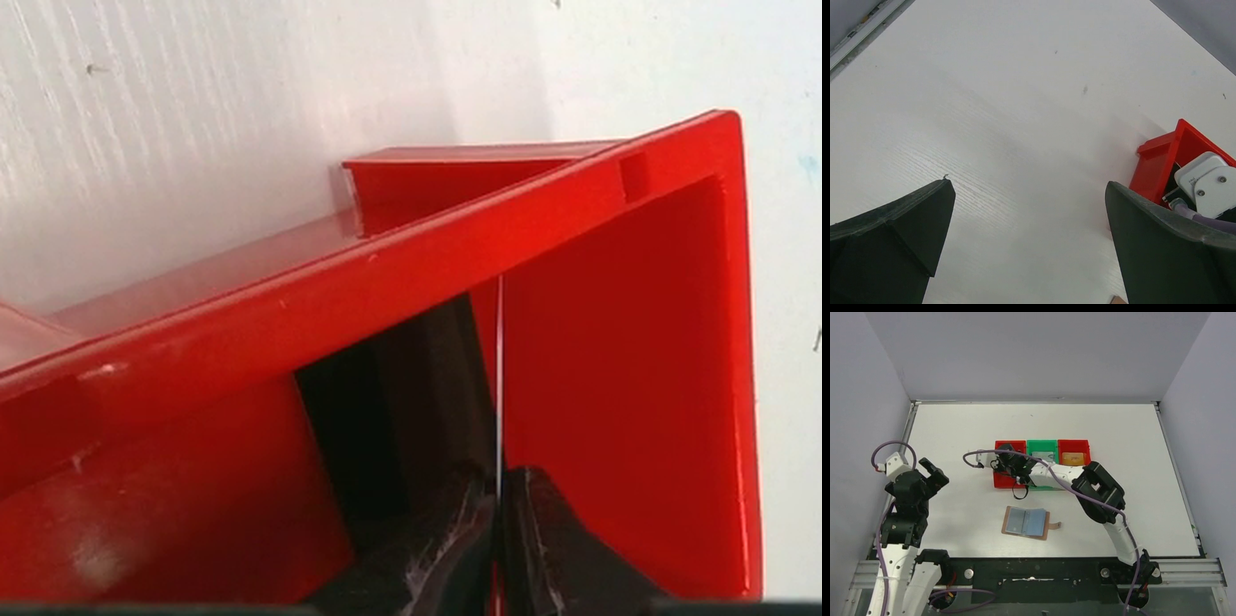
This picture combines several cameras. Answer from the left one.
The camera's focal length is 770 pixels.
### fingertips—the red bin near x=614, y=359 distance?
4.1 cm

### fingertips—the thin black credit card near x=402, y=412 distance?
3.2 cm

